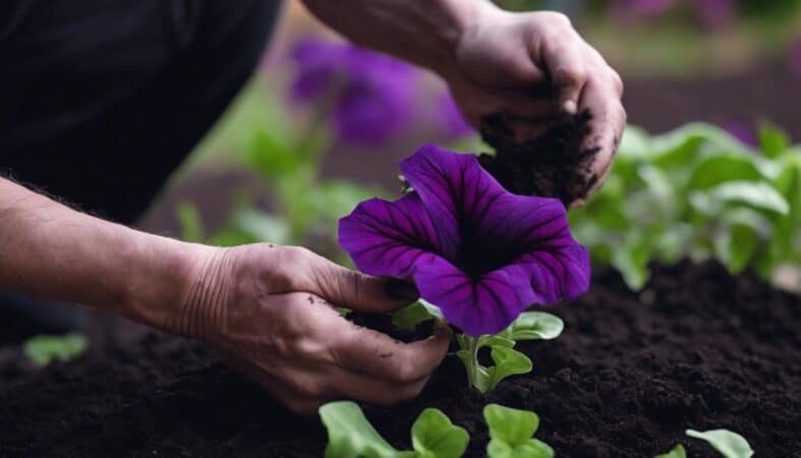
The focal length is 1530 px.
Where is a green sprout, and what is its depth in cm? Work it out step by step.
Location: (54, 348)
Edge pixels: (23, 351), (88, 343)
Apparent size = sqrt((88 - 23)**2 + (351 - 343)**2) = 65 px
True size ~ 4.5 cm
Distance = focal length * true size / apparent size = 1530 * 4.5 / 65 = 105.9 cm
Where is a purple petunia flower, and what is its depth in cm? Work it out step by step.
Location: (467, 242)
Edge pixels: (355, 210), (587, 279)
Apparent size = sqrt((587 - 355)**2 + (279 - 210)**2) = 242 px
True size ~ 12.5 cm
Distance = focal length * true size / apparent size = 1530 * 12.5 / 242 = 79.0 cm
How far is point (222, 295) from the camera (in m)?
0.78
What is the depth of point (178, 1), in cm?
116.4
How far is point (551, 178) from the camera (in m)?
0.88
